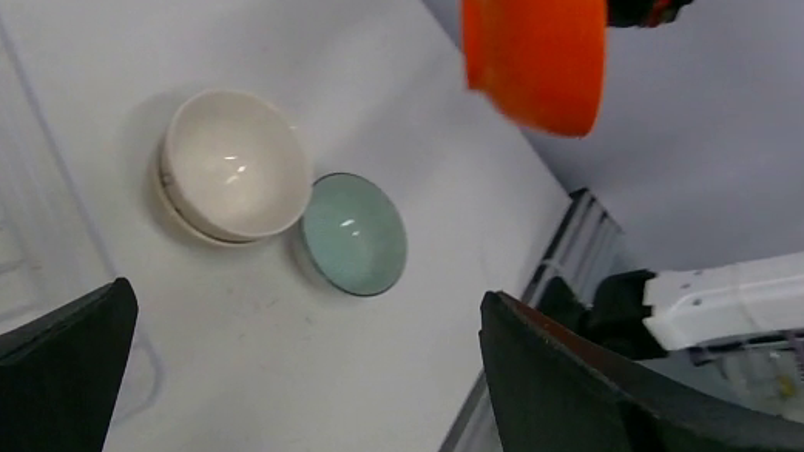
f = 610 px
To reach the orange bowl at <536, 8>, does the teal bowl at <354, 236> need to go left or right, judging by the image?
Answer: right
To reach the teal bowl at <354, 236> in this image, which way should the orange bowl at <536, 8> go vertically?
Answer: down
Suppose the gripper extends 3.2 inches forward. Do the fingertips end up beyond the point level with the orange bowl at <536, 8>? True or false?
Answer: False
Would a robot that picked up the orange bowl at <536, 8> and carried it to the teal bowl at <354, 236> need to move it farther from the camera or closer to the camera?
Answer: farther
